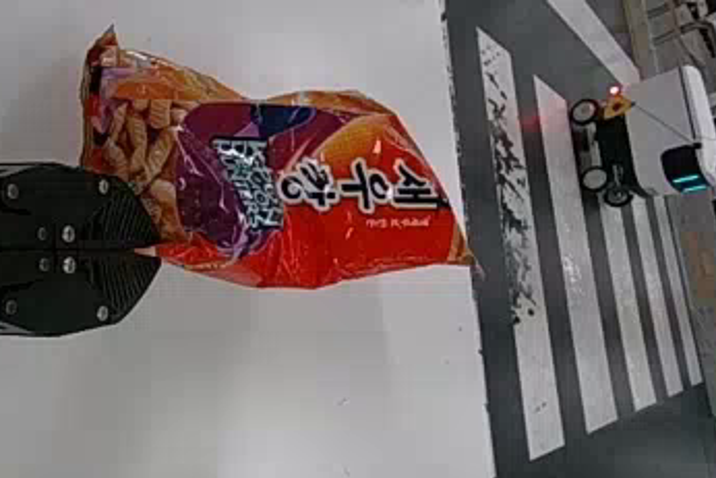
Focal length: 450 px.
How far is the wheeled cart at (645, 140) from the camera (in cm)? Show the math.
Physical size ~ 77.3 cm
Edge pixels: (631, 85), (659, 196)
Size in the image = sqrt((659 - 631)**2 + (196 - 85)**2) = 114 px
Distance = focal length * physical size / size in the image = 450 * 77.3 / 114 = 305.1 cm
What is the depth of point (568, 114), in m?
3.28
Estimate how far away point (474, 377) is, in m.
0.48
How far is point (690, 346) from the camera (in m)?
4.56
